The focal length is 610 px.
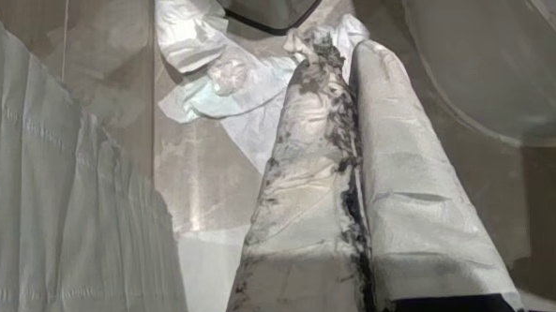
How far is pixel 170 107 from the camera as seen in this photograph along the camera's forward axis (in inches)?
30.52

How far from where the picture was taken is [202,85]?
77.2 cm

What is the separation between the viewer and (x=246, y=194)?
2.445ft

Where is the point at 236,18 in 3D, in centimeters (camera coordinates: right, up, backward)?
(-5.4, 18.2, -79.4)

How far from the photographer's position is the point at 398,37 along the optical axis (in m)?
0.774

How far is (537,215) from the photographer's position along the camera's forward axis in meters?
0.722

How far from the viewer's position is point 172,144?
77.1 cm

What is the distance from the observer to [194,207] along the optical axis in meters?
0.750

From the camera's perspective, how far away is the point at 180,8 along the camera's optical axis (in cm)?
74.5

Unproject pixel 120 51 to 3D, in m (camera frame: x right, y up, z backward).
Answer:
(-0.158, 0.106, -0.608)

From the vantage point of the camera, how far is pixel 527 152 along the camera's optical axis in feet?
2.431

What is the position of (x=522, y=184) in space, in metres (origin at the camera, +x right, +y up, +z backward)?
(0.295, -0.033, -0.731)
